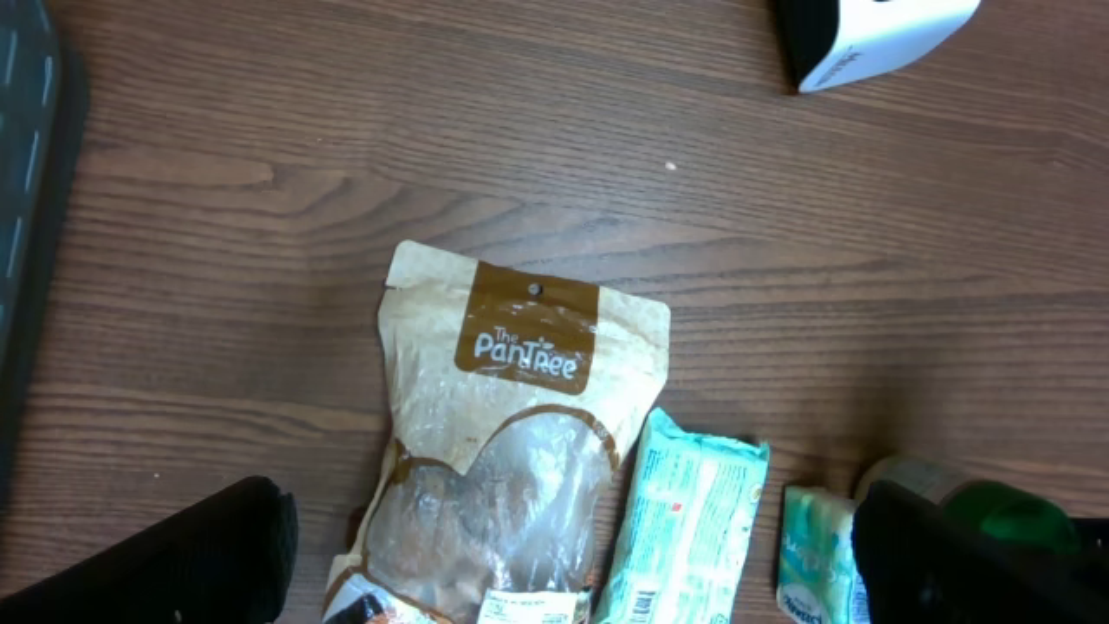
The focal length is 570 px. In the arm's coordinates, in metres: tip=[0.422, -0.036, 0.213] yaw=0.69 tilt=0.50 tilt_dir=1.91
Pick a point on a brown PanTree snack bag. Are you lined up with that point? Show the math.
Brown PanTree snack bag: at (512, 453)
Going straight down, the gripper lands at: (484, 385)
Error right in the picture ≈ 0.014 m
Error up in the picture ≈ -0.035 m
Picture right, in the arm's axes = (cos(yaw), sin(yaw)) = (cos(0.69), sin(0.69)) = (0.771, 0.637)
Picture up, in the arm's axes = (-sin(yaw), cos(yaw)) = (-0.637, 0.771)
Move = error right × picture right + error up × picture up = 0.014 × (0.771, 0.637) + (-0.035) × (-0.637, 0.771) = (0.033, -0.018) m
Target = tip + move = (0.422, -0.036) + (0.033, -0.018) = (0.455, -0.054) m
Distance to move = √(0.033² + (-0.018)²) = 0.038 m
Lined up (within 0.02 m)? 0.038 ≥ 0.02, so no
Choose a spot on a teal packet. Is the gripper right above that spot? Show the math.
Teal packet: at (687, 529)
Going straight down, the gripper lands at: (484, 385)
Error right in the picture ≈ 0.112 m
Error up in the picture ≈ -0.082 m
Picture right, in the arm's axes = (cos(yaw), sin(yaw)) = (cos(0.69), sin(0.69)) = (0.771, 0.637)
Picture up, in the arm's axes = (-sin(yaw), cos(yaw)) = (-0.637, 0.771)
Move = error right × picture right + error up × picture up = 0.112 × (0.771, 0.637) + (-0.082) × (-0.637, 0.771) = (0.139, 0.008) m
Target = tip + move = (0.422, -0.036) + (0.139, 0.008) = (0.561, -0.028) m
Distance to move = √(0.139² + 0.008²) = 0.139 m
Lined up (within 0.02 m)? 0.139 ≥ 0.02, so no
